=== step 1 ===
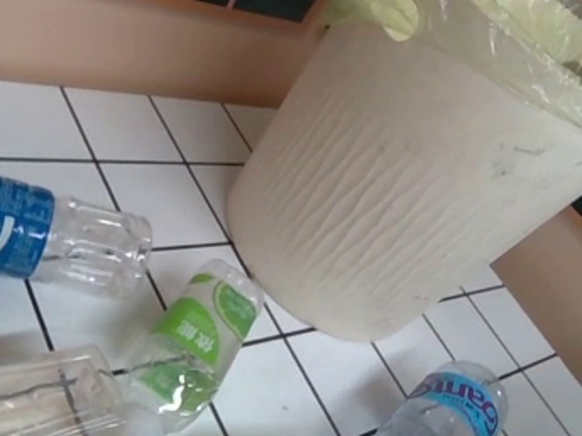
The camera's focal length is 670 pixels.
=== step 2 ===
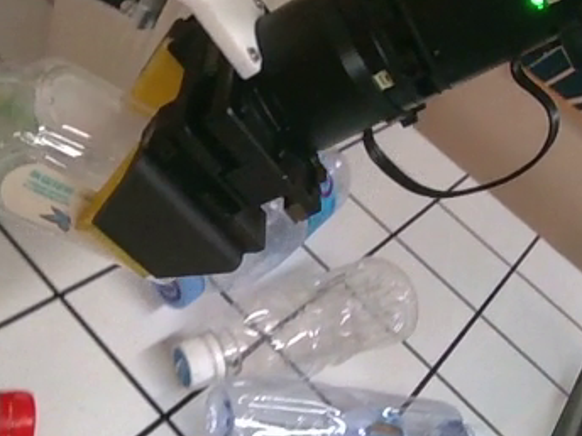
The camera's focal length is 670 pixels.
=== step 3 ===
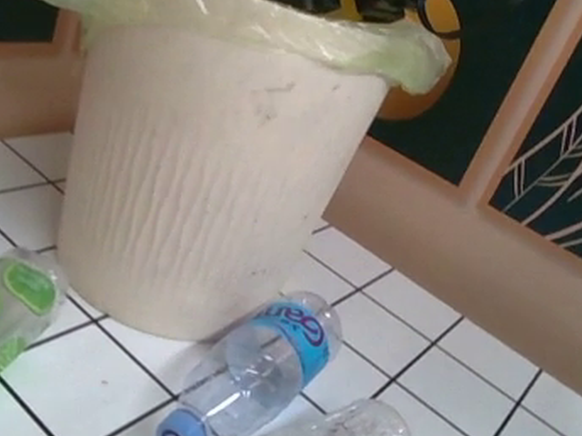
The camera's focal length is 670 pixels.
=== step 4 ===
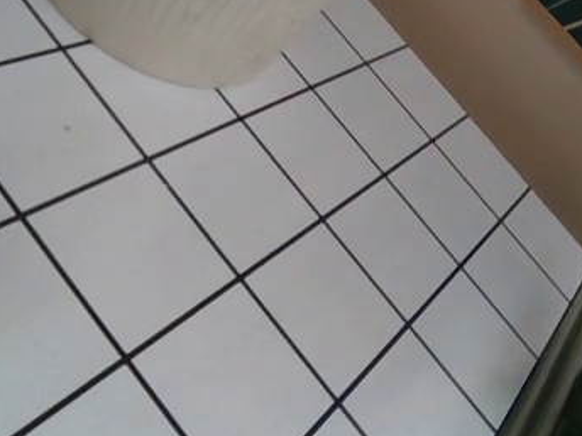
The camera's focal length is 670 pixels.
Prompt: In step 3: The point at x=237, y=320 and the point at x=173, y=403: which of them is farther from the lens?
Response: The point at x=237, y=320

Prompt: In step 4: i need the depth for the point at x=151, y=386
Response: 36.2 cm

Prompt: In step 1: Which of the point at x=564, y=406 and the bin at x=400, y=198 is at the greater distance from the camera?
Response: The point at x=564, y=406

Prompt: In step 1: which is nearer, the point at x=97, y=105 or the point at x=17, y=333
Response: The point at x=17, y=333

